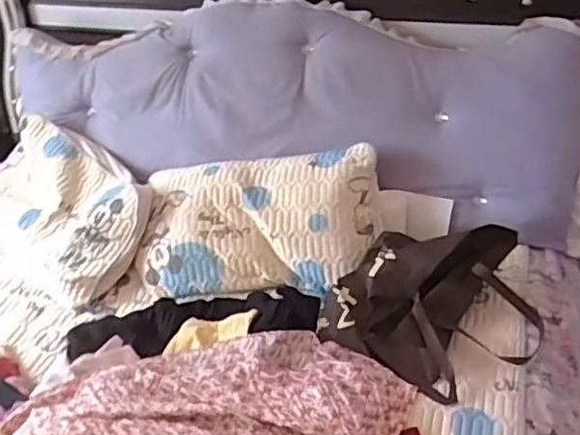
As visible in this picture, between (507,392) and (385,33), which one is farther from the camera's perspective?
(385,33)

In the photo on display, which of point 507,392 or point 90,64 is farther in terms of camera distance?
point 90,64

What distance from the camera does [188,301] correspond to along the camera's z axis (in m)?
1.430

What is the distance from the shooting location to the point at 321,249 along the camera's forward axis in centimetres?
136.9

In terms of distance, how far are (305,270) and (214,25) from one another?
74.1 cm

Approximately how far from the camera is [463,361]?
1179 mm

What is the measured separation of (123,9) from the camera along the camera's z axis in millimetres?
1851

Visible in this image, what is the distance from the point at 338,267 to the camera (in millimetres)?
1364

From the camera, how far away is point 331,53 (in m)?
1.522

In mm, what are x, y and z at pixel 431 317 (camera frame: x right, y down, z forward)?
(296, 207, 1249)

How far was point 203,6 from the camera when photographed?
5.500 ft

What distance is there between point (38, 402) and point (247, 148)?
2.654ft

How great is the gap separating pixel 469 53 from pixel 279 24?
1.643 feet

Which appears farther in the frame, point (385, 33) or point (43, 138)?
point (43, 138)

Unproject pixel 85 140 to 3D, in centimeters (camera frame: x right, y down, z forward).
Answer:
(-60.2, -22.8, 175.5)

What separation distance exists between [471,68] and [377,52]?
0.772ft

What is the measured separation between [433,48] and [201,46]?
64.3 centimetres

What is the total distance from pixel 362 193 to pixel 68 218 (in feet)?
2.614

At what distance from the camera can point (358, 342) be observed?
1208 millimetres

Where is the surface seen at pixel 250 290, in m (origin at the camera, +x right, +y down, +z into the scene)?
(-0.094, 0.172, 1.426)

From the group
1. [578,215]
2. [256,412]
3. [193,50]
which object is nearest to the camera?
[256,412]

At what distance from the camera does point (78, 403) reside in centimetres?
106.9

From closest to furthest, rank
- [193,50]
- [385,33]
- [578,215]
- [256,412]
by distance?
[256,412]
[578,215]
[385,33]
[193,50]
